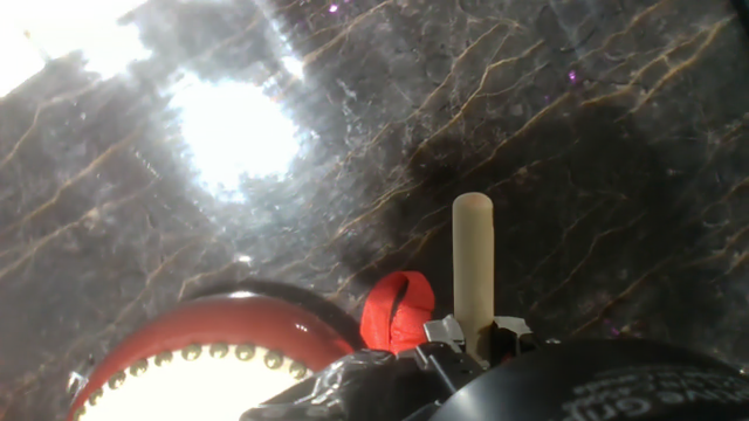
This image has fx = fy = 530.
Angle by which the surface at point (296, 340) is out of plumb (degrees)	10 degrees
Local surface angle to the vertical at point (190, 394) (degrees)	86 degrees
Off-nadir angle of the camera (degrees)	9 degrees
